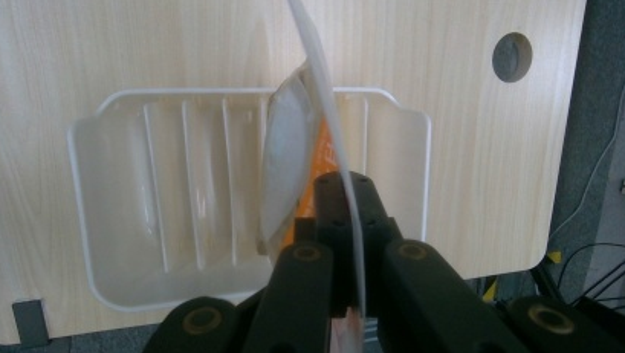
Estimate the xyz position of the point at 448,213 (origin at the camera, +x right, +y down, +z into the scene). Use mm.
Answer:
(153, 42, 375)

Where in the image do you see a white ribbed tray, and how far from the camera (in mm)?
(130,223), 289 mm

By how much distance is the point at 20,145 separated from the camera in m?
0.264

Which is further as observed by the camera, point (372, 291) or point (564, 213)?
point (564, 213)

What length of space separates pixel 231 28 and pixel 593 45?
1442 mm

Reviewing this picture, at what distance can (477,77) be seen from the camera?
348 millimetres

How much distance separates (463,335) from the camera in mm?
50

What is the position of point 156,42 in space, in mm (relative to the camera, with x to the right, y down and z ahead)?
(-129, -111, 271)

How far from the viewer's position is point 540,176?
1.301 ft

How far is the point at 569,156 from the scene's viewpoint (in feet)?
4.186

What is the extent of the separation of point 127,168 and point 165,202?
1.69 inches

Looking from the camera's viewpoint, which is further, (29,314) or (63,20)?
(29,314)

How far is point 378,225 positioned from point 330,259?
1.8 centimetres

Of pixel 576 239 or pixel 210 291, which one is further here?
pixel 576 239

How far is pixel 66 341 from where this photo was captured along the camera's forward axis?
0.347 meters

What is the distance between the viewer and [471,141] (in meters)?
0.363

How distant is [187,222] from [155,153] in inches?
2.70

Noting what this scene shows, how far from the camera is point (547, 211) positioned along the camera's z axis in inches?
16.22

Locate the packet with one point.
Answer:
[292,158]
